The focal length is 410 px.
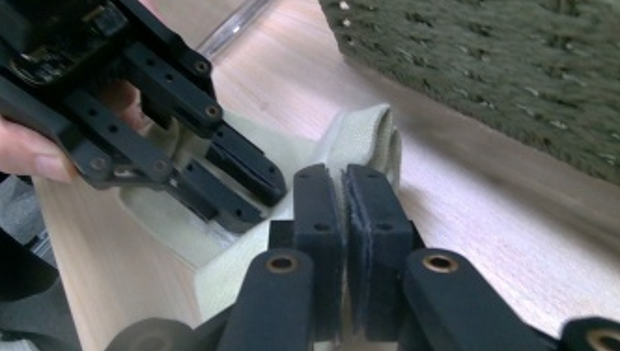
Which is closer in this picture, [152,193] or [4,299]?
[152,193]

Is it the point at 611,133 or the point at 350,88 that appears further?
the point at 350,88

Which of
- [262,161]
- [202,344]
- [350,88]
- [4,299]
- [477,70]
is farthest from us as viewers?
[4,299]

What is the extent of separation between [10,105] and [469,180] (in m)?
0.174

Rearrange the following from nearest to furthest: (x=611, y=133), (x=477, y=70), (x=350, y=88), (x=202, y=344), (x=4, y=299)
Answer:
(x=202, y=344) → (x=611, y=133) → (x=477, y=70) → (x=350, y=88) → (x=4, y=299)

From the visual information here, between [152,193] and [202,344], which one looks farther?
[152,193]

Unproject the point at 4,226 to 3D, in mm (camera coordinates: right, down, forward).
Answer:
(-1159, 195, 1494)

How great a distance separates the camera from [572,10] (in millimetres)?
103

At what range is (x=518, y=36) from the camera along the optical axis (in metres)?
0.122

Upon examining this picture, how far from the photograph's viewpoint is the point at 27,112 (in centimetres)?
14.3

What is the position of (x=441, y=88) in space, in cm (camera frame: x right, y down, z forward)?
(5.6, -3.7, 17.2)

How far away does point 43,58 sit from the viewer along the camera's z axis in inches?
5.85

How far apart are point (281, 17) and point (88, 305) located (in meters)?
0.206

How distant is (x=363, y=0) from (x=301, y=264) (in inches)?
5.36

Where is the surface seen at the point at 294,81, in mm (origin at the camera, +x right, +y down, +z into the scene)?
(-9, -54, 230)

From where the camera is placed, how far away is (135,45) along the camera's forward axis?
0.172m

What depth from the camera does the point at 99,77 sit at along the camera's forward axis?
0.169m

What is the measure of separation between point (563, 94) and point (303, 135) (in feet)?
0.376

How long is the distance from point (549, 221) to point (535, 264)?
17 mm

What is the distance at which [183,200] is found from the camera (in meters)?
0.169

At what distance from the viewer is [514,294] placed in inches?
5.28

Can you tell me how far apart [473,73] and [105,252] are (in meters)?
0.204

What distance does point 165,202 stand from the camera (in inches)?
8.20
